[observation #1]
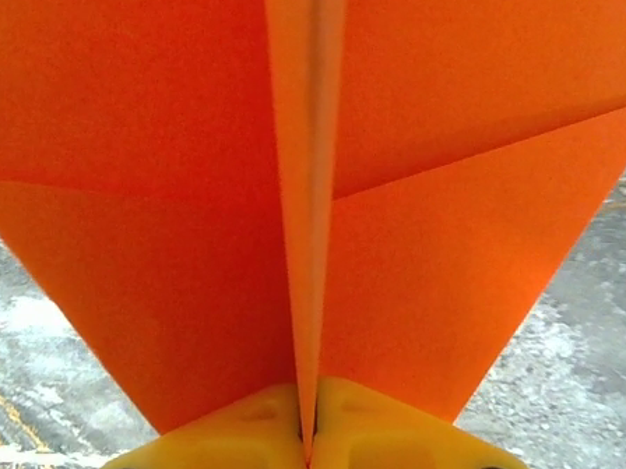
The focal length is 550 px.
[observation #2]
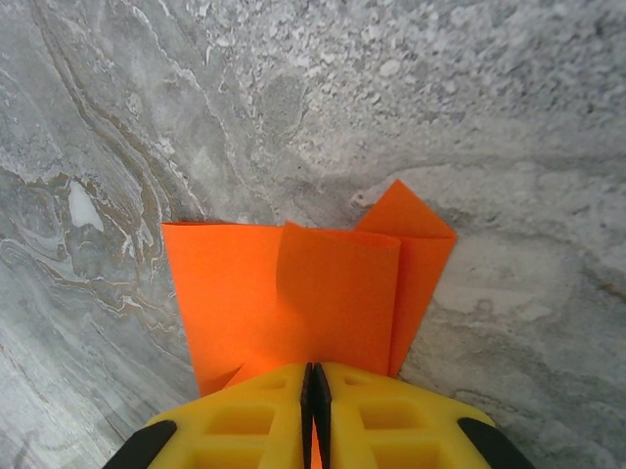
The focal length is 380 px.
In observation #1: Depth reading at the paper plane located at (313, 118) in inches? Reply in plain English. The distance from the camera to the paper plane located at (313, 118) is 3.4 inches.
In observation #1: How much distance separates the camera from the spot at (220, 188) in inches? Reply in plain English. The estimated depth of the spot at (220, 188) from the camera is 3.6 inches.
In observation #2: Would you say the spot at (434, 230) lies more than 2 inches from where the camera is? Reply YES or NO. YES.
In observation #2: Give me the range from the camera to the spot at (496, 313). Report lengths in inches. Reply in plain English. The distance from the camera to the spot at (496, 313) comes out to 2.6 inches.
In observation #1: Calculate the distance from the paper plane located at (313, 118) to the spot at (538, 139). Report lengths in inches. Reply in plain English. The Euclidean distance from the paper plane located at (313, 118) to the spot at (538, 139) measures 1.5 inches.
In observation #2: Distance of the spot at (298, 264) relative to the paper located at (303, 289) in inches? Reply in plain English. Going straight from the paper located at (303, 289) to the spot at (298, 264) covers 0.2 inches.
